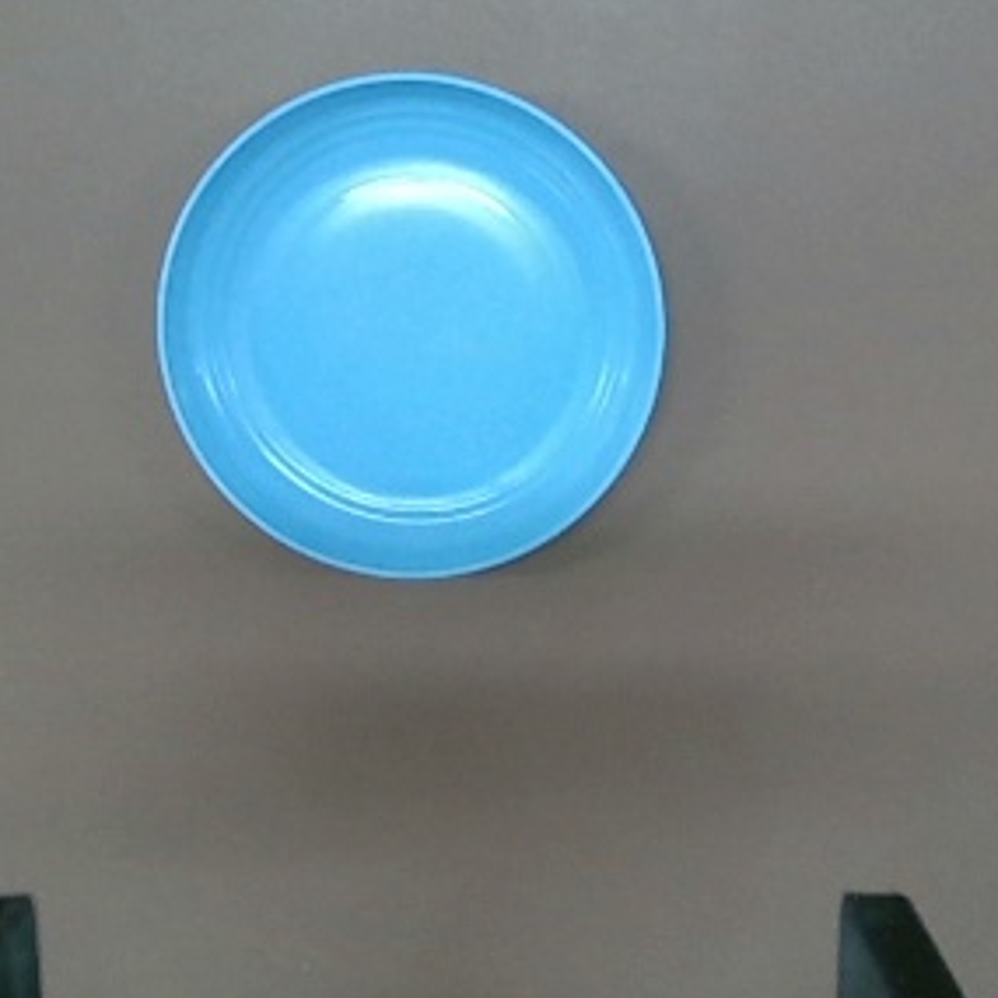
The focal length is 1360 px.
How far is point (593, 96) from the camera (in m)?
0.538
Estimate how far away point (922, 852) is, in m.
0.583
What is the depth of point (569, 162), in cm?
52.6
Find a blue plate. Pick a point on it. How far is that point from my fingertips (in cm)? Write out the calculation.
Where the fingertips would meet: at (444, 923), depth ≈ 16.4 cm
Blue plate: at (414, 309), depth ≈ 54.5 cm
Ahead = object depth − fingertip depth = 54.5 − 16.4 = 38.1 cm
Right of the fingertips ≈ -3.6 cm
Down from the fingertips ≈ -10.3 cm
Total distance = √(ahead² + right² + down²) = √(38.1² + (-3.6)² + (-10.3)²) = 39.6 cm
